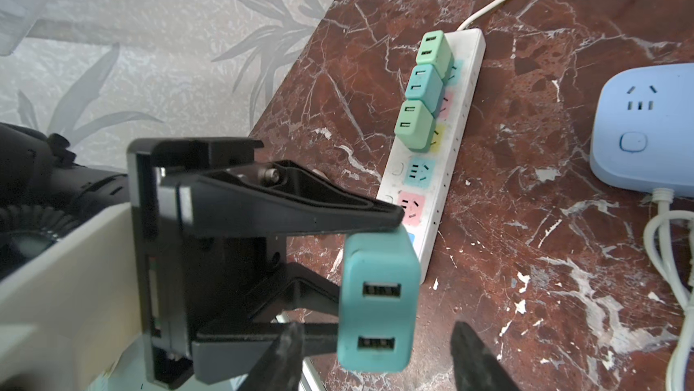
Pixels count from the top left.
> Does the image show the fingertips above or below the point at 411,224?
below
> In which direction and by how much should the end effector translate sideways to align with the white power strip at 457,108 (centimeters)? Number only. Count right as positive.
+10.4
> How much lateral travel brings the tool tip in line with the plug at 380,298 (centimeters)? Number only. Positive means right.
+0.3
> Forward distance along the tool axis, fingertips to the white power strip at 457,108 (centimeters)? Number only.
26.0
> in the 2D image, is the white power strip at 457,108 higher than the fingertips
yes
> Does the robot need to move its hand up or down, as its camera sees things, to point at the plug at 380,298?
up
